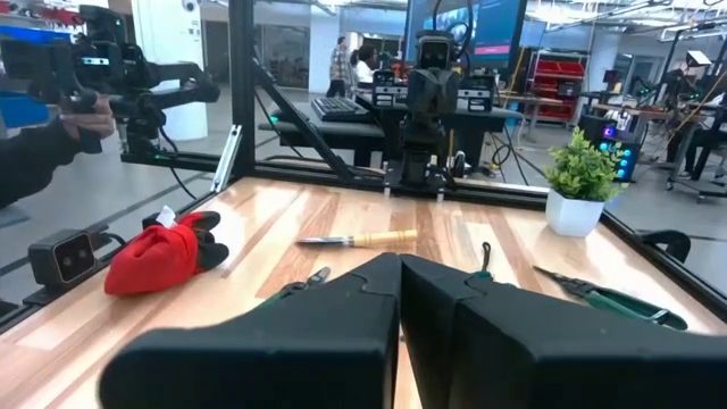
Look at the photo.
If I'm looking through this camera, how far away is the spot at pixel x=202, y=314 (centimeters)?
36.6 cm
If I'm looking through this camera, how far away is the spot at pixel x=587, y=44 (centimeters)?
443.7 cm
If I'm looking through this camera, how far away is the spot at pixel x=86, y=207 (centimeters)?
230.1 cm
If I'm looking through this camera, how far away is the spot at pixel x=677, y=249 (centimeters)?
57.6 cm
If I'm looking through this camera, how far away is the spot at pixel x=267, y=381 (centimeters)?
3.8 cm
If I'm looking through this camera, how far away is the spot at pixel x=110, y=290 (centimeters)?
35.5 cm
Checking: how far is the spot at pixel x=702, y=190 from my camera right now (centimeters)?
345.6 cm
